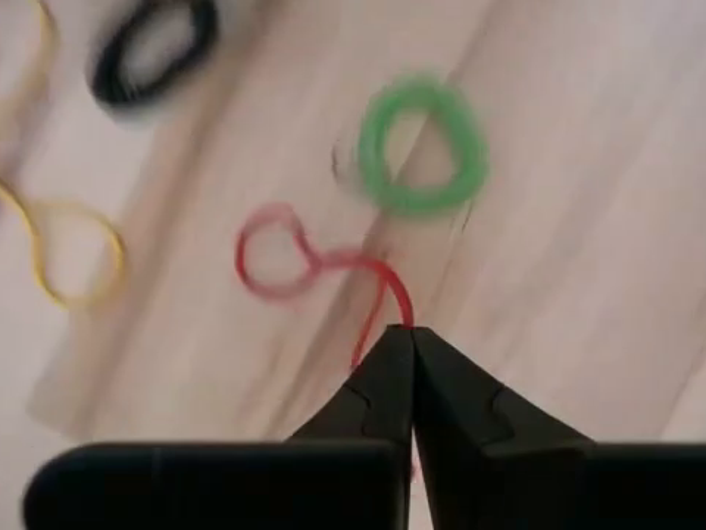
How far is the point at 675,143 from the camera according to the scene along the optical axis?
17.9cm

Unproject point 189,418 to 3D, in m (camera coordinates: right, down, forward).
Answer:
(-0.067, 0.063, 0.195)

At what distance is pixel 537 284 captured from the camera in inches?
7.24

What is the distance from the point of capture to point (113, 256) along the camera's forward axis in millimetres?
195

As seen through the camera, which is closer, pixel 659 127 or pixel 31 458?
pixel 659 127

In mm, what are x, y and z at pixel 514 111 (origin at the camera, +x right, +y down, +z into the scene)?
(63, -60, 183)

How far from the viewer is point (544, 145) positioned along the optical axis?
0.182 m

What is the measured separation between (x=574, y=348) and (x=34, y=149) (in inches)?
9.08

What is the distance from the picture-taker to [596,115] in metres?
0.181

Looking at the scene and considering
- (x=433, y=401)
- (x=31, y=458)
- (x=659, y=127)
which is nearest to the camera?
(x=433, y=401)

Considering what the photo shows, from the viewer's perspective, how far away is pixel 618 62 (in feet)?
0.590

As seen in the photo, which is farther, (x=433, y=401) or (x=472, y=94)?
(x=472, y=94)

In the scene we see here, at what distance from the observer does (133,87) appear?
0.625 ft

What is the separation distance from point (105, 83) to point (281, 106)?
71 millimetres

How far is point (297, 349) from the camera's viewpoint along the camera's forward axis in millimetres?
191

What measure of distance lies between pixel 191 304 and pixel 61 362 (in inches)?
2.39

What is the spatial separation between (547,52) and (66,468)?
0.658 feet
